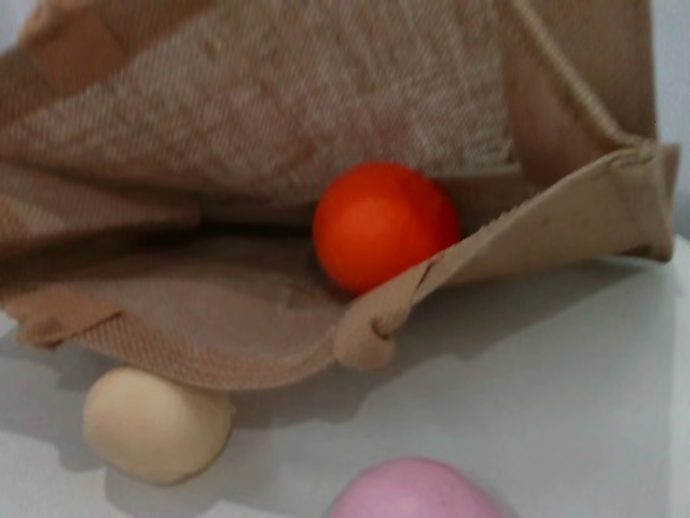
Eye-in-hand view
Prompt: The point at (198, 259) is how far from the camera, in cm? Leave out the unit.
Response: 40.0

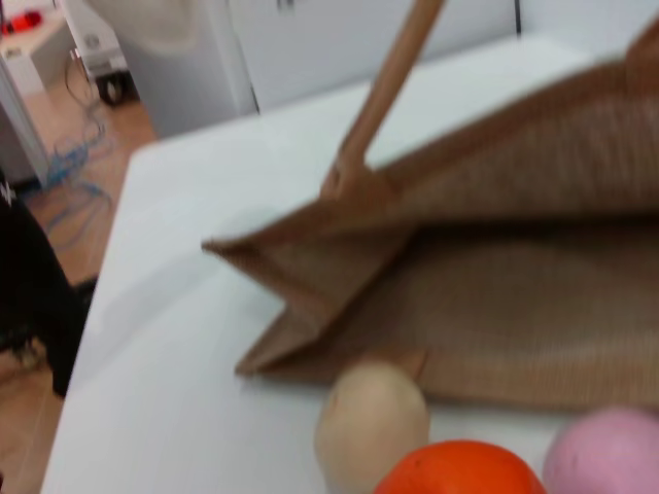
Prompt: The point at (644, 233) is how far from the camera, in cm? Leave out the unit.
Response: 41.1

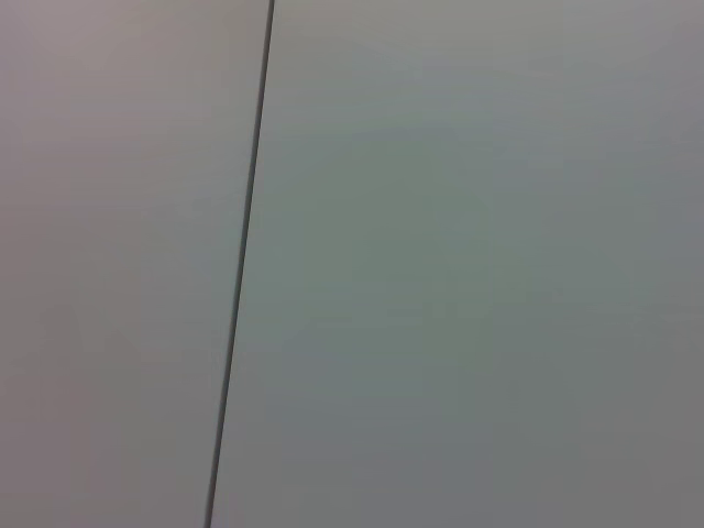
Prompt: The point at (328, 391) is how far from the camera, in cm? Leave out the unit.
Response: 40.1

